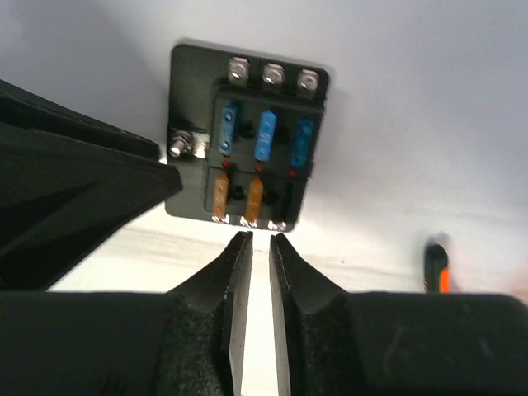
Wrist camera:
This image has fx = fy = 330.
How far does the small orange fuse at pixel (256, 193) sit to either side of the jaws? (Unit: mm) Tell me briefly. Something like 1 millimeter right.
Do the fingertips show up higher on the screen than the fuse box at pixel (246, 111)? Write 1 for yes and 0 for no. 0.
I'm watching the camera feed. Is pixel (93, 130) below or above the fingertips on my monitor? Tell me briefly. In the 2D image, pixel (93, 130) is above the fingertips.
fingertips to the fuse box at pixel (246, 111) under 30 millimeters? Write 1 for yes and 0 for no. 0
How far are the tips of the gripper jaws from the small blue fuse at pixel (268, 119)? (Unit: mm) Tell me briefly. Roughly 55 millimeters.
